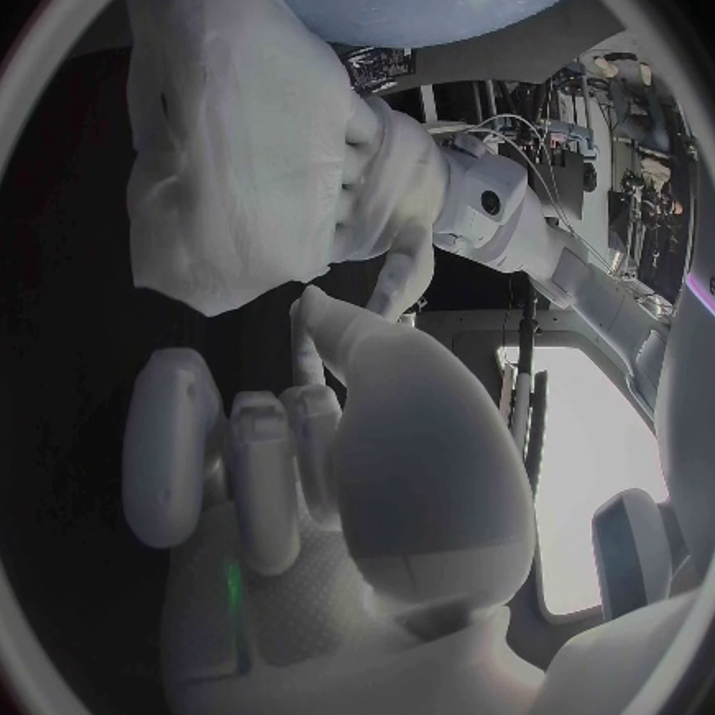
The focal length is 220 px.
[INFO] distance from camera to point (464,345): 230.5cm
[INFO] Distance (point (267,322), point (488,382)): 197.0cm
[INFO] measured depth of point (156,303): 35.5cm
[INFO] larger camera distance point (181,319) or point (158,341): point (181,319)
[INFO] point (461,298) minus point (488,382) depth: 84.5cm
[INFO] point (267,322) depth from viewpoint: 70.1cm
